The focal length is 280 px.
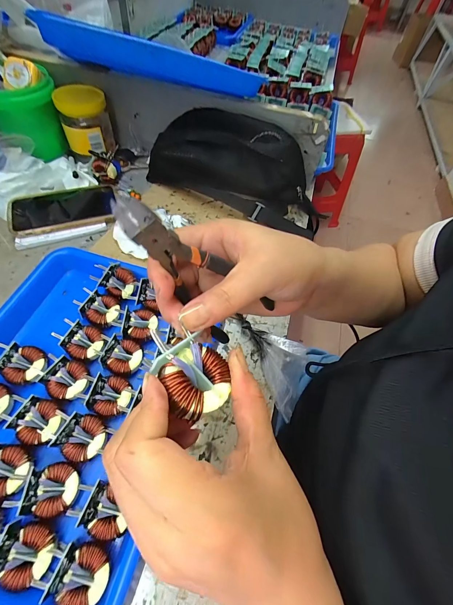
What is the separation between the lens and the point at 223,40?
0.890 metres

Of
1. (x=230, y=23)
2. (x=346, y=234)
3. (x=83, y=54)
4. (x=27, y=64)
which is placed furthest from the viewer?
(x=346, y=234)

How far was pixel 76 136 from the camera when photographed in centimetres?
50.5

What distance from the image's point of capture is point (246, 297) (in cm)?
16.2

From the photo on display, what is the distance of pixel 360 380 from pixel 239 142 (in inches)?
15.45

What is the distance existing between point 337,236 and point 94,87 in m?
1.387

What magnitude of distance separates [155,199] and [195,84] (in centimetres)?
18.8

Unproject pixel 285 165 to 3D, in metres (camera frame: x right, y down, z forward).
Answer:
(0.094, -0.219, 0.448)

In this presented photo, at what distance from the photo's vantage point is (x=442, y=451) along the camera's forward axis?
0.175 meters

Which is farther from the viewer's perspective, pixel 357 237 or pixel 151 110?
pixel 357 237

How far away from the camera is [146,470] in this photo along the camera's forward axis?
0.347 ft

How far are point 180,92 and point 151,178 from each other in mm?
145

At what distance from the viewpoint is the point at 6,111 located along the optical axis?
0.461 meters

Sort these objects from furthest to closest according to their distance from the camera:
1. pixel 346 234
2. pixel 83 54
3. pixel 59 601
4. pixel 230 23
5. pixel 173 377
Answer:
pixel 346 234 > pixel 230 23 > pixel 83 54 > pixel 59 601 > pixel 173 377

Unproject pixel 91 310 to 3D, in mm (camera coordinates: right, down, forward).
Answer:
(-165, 9, 340)

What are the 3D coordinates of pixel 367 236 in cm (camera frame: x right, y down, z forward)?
(80.6, -37.9, 160.6)

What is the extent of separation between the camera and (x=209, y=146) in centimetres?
45.8

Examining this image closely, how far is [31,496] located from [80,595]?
0.082 metres

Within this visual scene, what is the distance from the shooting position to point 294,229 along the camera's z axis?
470mm

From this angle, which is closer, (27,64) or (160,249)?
(160,249)

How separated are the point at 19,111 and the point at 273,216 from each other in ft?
1.501

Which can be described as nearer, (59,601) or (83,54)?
(59,601)

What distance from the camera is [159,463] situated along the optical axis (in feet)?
0.353
